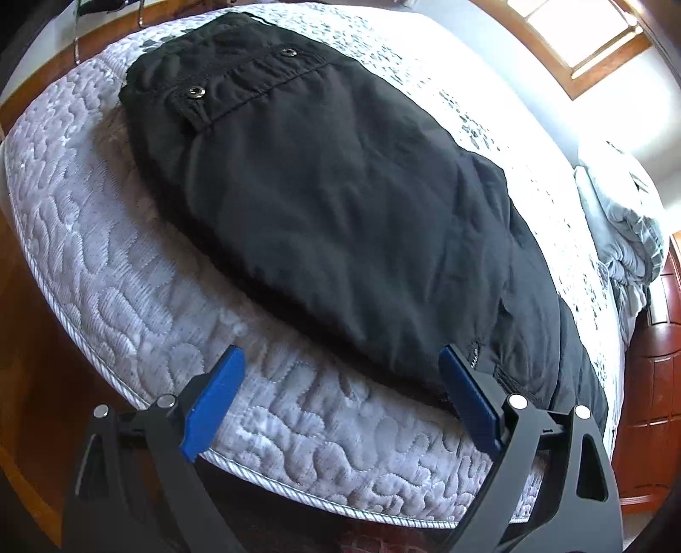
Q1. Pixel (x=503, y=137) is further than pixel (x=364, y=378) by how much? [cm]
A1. 34 cm

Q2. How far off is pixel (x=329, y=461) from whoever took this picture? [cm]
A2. 20 cm

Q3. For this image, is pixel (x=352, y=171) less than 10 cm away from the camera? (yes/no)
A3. no

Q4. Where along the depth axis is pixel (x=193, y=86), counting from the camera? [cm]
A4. 16 cm

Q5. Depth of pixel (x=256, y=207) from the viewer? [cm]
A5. 18 cm

